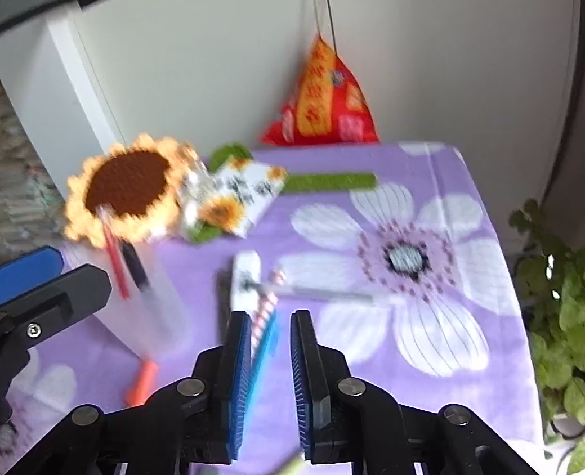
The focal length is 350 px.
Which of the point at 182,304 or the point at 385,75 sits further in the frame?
the point at 385,75

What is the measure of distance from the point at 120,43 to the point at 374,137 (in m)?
0.546

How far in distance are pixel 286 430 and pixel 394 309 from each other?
0.466 feet

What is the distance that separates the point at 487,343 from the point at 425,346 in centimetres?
5.8

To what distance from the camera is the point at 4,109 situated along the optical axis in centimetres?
70.1

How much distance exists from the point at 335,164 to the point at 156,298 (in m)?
0.306

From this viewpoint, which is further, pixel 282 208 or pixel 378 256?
pixel 282 208

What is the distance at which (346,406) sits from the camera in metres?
0.075

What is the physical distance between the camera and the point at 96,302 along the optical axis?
11.7 cm

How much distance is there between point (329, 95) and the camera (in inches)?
20.12

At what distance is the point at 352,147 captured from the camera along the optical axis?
0.489 m

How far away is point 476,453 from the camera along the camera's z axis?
0.056 meters

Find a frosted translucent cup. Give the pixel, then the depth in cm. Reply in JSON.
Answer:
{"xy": [151, 302], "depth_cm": 25.1}

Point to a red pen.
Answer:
(114, 256)

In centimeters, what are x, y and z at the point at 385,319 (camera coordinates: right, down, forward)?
(8.4, 7.3, 29.6)

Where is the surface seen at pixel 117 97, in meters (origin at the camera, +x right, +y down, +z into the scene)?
(-0.392, -0.318, 0.666)

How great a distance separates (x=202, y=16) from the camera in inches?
21.17

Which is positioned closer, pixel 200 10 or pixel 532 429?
pixel 532 429

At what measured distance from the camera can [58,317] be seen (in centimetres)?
9.7
